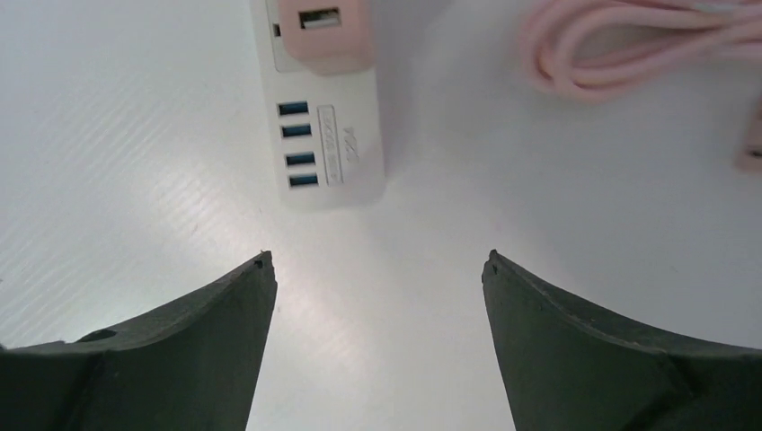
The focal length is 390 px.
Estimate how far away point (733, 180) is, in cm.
20.6
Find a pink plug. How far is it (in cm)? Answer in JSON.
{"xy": [326, 31], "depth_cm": 11.3}
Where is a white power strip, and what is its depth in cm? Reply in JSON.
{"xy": [321, 108], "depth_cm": 16.4}
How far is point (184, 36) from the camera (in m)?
0.182
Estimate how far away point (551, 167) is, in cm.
20.2
